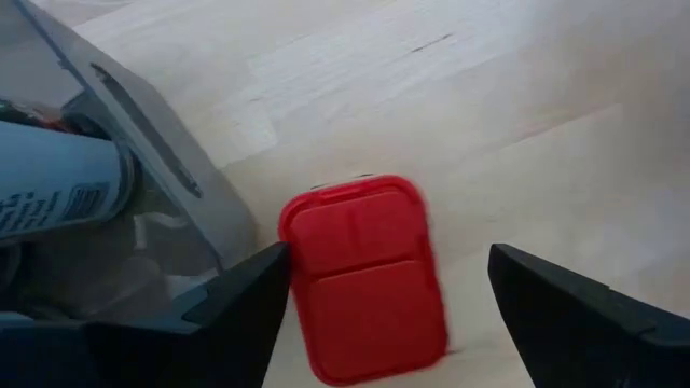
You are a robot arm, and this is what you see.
**Question:** displacement to the red-capped spice block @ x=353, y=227, fingertip origin, gripper axes
**Answer:** Left by 9 millimetres; up by 10 millimetres; forward by 2 millimetres.

